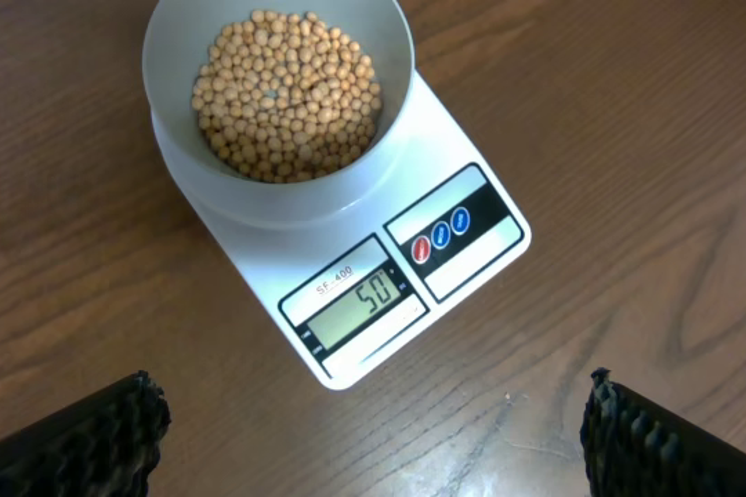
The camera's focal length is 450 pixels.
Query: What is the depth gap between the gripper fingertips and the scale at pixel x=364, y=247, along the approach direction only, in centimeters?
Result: About 15.5 centimeters.
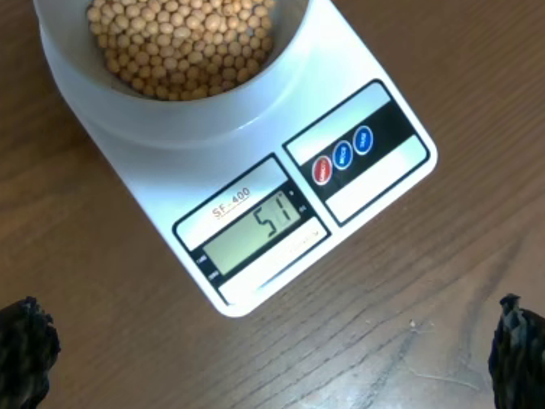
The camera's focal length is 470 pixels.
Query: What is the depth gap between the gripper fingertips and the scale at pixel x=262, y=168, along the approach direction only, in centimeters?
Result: About 15.5 centimeters.
